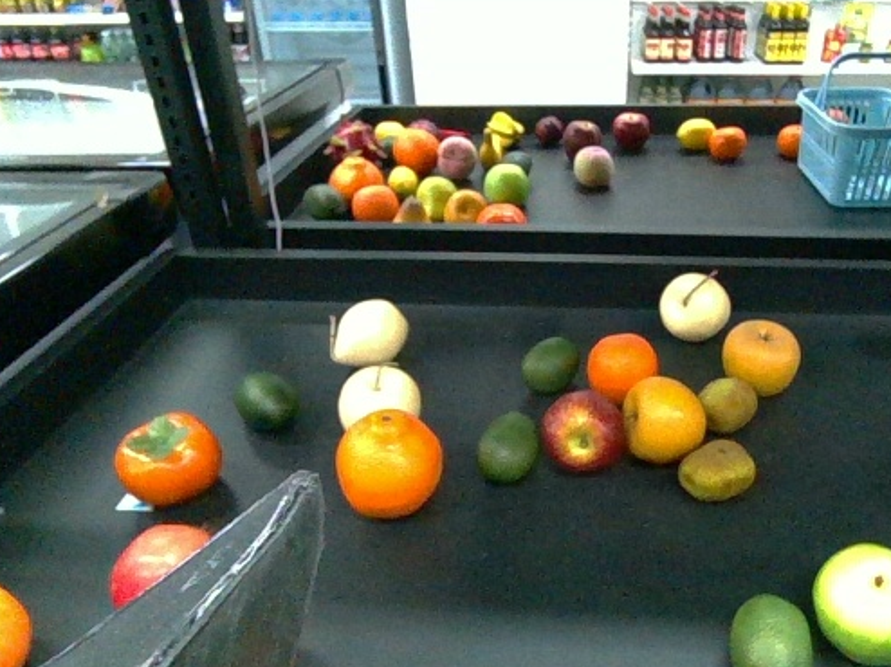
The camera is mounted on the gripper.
Guess how far the orange seen at x=388, y=460 is from the lens.
A: 0.41 m
B: 0.62 m
C: 0.27 m
B
Width of the orange seen at x=388, y=460 greater than 0.2 m?
A: Yes
B: No
B
Which of the lemon seen at x=697, y=132 or the basket is the shorter distance from the camera?
A: the lemon
B: the basket
B
